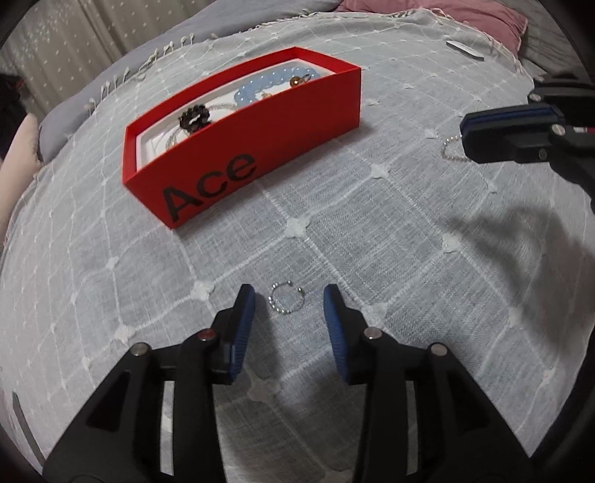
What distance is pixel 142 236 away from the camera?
161 millimetres

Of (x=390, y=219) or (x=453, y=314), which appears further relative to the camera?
(x=390, y=219)

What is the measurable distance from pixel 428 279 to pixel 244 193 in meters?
0.13

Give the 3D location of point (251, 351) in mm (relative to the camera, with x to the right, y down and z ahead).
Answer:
(-19, 63, 110)

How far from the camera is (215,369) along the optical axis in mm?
62

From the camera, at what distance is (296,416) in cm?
8.9

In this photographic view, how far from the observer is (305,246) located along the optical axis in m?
0.13

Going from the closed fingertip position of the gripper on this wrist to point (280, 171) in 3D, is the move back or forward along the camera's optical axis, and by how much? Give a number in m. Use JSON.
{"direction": "forward", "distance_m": 0.035}

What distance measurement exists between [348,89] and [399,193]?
0.08 m

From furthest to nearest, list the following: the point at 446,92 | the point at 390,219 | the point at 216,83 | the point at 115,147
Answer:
the point at 115,147 > the point at 446,92 > the point at 216,83 > the point at 390,219

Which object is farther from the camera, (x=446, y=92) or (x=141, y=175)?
(x=446, y=92)

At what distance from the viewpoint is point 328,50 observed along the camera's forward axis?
279 millimetres

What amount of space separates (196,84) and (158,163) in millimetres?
103

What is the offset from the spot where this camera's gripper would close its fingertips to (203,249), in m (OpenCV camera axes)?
(-0.056, -0.025, 0.015)

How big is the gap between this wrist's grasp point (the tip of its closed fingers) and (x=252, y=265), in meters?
0.03

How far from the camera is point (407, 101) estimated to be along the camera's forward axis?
0.610 feet

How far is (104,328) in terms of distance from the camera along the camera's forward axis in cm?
12.7

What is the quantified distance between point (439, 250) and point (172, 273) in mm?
172

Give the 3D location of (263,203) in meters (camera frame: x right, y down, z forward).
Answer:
(-0.016, -0.020, 0.154)

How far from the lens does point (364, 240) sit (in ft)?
0.42

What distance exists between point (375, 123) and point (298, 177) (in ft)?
0.30

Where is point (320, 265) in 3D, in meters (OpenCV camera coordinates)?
(0.018, 0.017, 0.126)

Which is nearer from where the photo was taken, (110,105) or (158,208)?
(158,208)

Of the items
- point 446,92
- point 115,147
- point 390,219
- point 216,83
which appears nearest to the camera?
point 390,219

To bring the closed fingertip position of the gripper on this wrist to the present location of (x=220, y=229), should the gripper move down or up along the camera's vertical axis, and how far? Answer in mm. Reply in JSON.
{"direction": "up", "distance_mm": 38}

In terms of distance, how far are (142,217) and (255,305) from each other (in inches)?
5.17

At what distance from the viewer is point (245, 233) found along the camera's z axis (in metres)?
0.14
